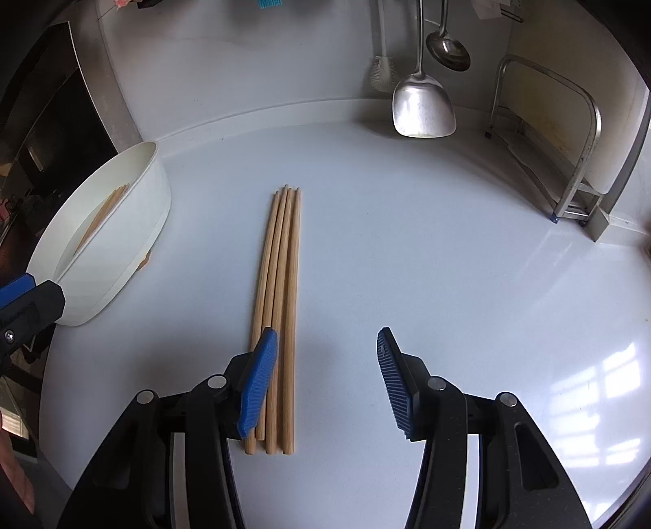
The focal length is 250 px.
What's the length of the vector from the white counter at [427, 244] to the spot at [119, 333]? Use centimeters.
30.0 cm
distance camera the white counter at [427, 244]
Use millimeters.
198 mm
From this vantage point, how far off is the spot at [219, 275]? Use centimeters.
20.2 cm
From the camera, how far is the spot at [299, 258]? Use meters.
0.202 m
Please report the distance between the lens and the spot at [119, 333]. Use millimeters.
177 mm
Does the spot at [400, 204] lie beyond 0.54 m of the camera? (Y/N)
N
